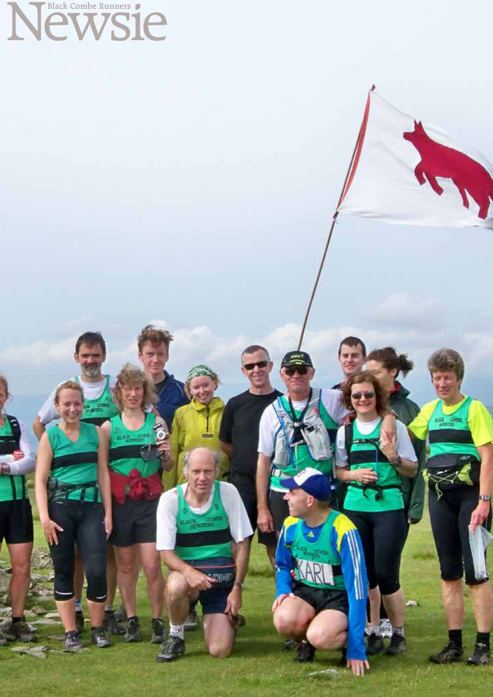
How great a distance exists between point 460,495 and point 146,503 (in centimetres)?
296

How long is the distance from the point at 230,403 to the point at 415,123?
164 inches

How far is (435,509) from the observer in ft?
25.0

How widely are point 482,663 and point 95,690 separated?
10.3 ft

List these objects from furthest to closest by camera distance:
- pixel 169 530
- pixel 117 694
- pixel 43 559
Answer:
pixel 43 559
pixel 169 530
pixel 117 694

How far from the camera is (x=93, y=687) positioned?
6.94 meters

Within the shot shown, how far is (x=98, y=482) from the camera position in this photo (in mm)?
8492

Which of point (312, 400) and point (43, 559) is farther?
point (43, 559)

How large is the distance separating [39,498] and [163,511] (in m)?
1.15

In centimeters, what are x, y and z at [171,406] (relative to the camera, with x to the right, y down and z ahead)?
(-79, 61, 957)

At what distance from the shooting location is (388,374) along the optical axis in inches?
326

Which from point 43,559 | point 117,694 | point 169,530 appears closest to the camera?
point 117,694

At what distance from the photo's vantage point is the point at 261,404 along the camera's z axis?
8984 mm

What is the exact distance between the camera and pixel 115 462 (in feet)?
28.4

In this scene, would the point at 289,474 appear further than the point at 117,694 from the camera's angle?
Yes

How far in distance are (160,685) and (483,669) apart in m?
2.59

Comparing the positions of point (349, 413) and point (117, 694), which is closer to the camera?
point (117, 694)

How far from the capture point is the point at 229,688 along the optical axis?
680 centimetres

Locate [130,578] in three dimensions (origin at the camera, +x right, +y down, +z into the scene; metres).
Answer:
(-1.12, 2.21, 8.72)

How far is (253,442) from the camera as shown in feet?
29.2

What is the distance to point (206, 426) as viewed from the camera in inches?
359

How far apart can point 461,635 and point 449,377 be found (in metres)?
2.40

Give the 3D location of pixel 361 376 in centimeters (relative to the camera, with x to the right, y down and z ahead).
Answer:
(99, 24, 780)
